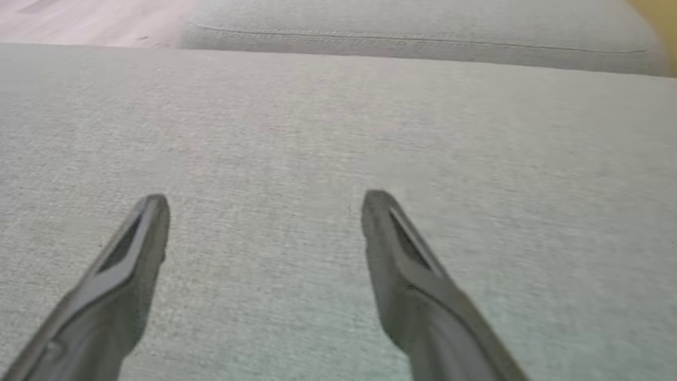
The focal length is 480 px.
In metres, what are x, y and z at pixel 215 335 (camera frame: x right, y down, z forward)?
(-0.041, 0.049, 0.159)

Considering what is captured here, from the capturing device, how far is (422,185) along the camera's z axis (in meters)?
0.230

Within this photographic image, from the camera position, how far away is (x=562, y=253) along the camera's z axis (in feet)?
0.672

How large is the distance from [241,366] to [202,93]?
19.2cm

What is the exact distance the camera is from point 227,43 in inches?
20.91

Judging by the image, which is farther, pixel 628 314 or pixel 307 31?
pixel 307 31

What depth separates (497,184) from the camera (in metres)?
0.235

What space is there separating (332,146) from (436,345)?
18.1 cm

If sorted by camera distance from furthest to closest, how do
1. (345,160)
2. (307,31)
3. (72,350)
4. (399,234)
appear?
(307,31) > (345,160) > (399,234) > (72,350)

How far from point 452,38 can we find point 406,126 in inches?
11.28

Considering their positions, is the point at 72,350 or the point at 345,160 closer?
the point at 72,350

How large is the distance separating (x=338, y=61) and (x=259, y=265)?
229mm

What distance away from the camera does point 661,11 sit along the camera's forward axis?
2.004 feet

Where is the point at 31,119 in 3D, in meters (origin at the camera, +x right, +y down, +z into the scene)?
(-0.181, -0.042, 0.255)

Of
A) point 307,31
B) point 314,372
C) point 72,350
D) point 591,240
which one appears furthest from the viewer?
point 307,31

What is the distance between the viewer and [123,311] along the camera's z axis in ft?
0.248

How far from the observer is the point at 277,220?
20.2cm

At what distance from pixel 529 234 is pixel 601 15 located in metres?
0.448

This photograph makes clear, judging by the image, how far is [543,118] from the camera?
0.295 m

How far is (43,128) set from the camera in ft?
0.816

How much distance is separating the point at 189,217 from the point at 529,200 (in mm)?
150

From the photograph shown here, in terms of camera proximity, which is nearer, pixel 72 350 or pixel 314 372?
pixel 72 350

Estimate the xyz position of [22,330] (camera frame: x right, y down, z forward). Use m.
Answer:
(-0.110, 0.050, 0.153)
